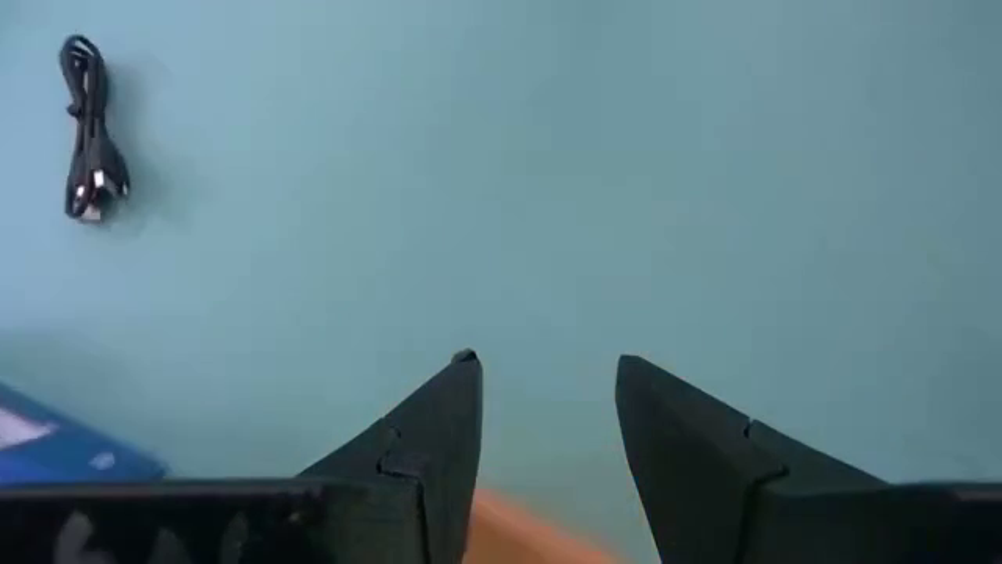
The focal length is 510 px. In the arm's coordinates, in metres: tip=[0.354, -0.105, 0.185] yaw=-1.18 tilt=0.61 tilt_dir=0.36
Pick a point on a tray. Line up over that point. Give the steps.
Tray: at (525, 530)
Spot straight below the gripper: (517, 403)
Gap right in the image: about 0.004 m
Gap up in the image: about -0.069 m
Image right, in the arm's axes = (cos(yaw), sin(yaw)) = (cos(-1.18), sin(-1.18)) = (0.381, -0.925)
Image up, in the arm's axes = (-sin(yaw), cos(yaw)) = (0.925, 0.381)
Move = gap right * image right + gap up * image up = 0.004 * (0.381, -0.925) + (-0.069) * (0.925, 0.381) = (-0.062, -0.030) m
Goal = tip + move = (0.354, -0.105) + (-0.062, -0.030) = (0.292, -0.135) m
Length of the move = sqrt((-0.062)^2 + (-0.030)^2) = 0.069 m
Lined up already (within 0.02 m)? 0.069 >= 0.02, so no
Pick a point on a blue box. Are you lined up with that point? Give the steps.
Blue box: at (63, 447)
Spot straight below the gripper: (517, 403)
Gap right in the image: about -0.239 m
Gap up in the image: about -0.024 m
Image right, in the arm's axes = (cos(yaw), sin(yaw)) = (cos(-1.18), sin(-1.18)) = (0.381, -0.925)
Image up, in the arm's axes = (-sin(yaw), cos(yaw)) = (0.925, 0.381)
Move = gap right * image right + gap up * image up = -0.239 * (0.381, -0.925) + (-0.024) * (0.925, 0.381) = (-0.113, 0.212) m
Goal = tip + move = (0.354, -0.105) + (-0.113, 0.212) = (0.241, 0.107) m
Length of the move = sqrt((-0.113)^2 + 0.212^2) = 0.240 m
Lined up (within 0.02 m)? 0.240 >= 0.02, so no
